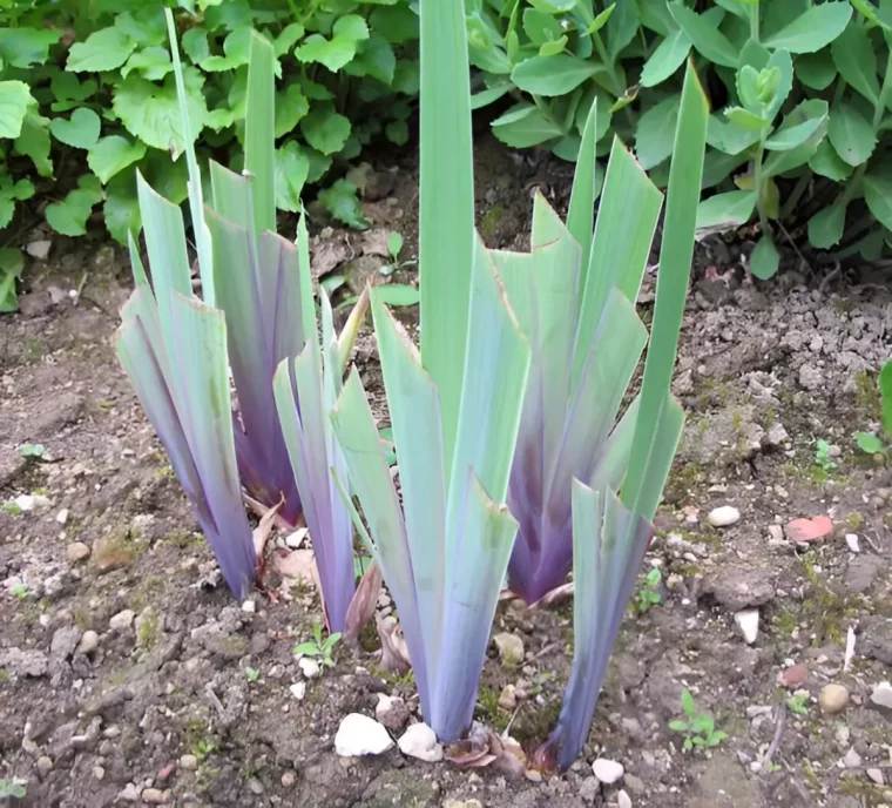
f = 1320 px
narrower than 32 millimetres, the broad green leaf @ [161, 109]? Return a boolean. False
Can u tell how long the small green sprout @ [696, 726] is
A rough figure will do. 31 millimetres
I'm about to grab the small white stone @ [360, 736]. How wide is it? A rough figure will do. 30 millimetres
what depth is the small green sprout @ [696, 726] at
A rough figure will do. 685 millimetres
